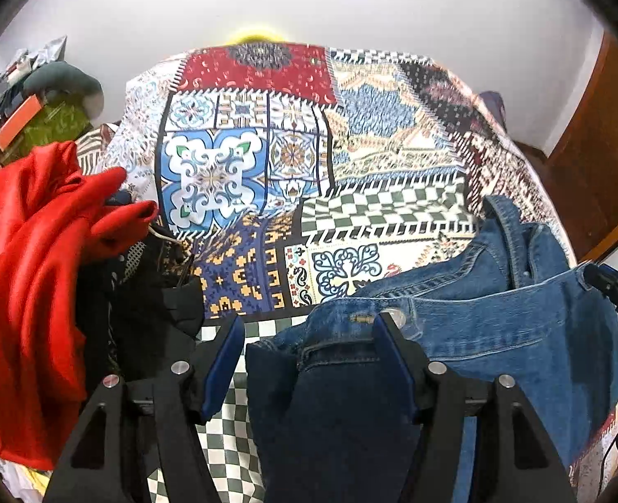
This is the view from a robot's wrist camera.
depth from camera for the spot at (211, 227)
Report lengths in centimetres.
I'd say 27.8 centimetres.
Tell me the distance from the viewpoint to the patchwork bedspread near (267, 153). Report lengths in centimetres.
Roughly 28.1 centimetres from the viewpoint.
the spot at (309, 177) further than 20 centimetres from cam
yes
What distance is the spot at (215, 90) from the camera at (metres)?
0.270 metres from the camera.
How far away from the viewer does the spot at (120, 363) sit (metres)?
Looks like 0.141 metres.
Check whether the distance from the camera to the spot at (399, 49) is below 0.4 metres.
no
